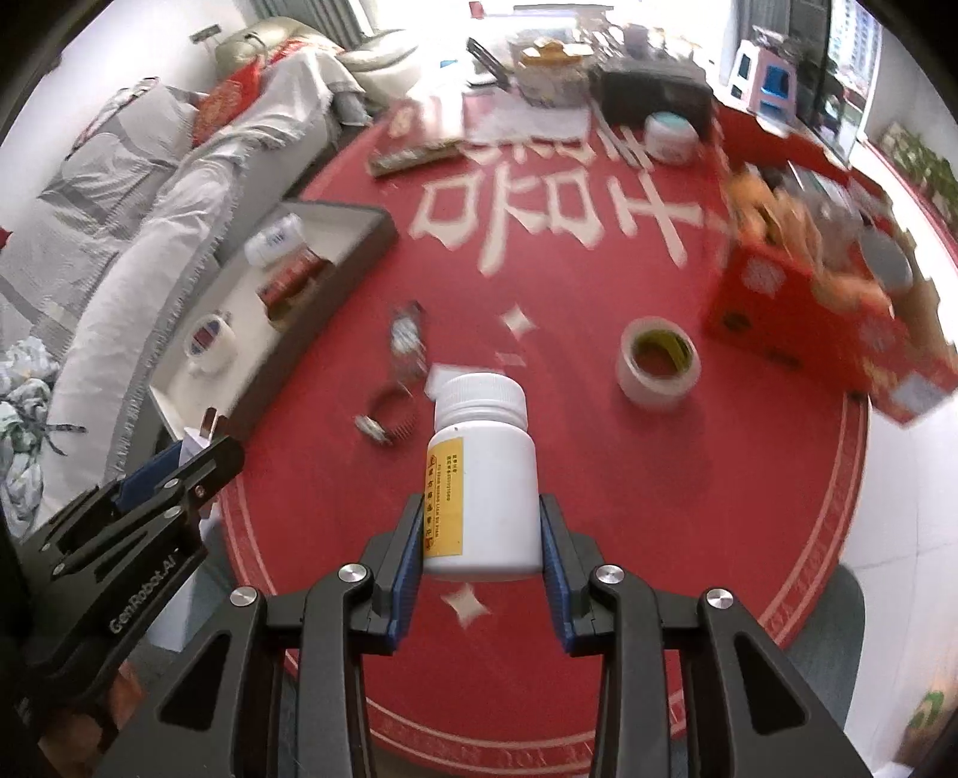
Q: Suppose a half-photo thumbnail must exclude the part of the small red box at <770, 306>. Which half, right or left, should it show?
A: Left
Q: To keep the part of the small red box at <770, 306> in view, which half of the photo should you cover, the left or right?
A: Left
